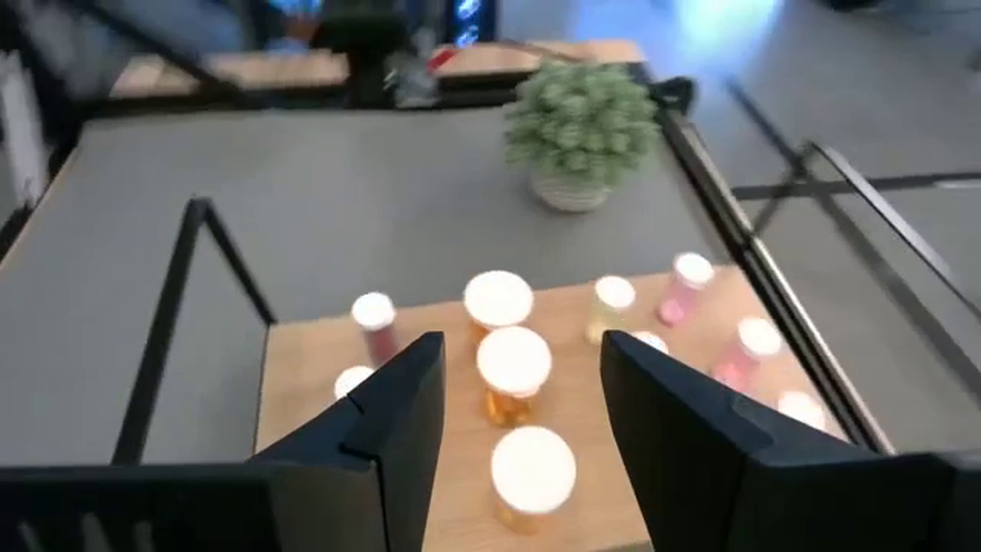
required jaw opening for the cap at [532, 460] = 1.7 in
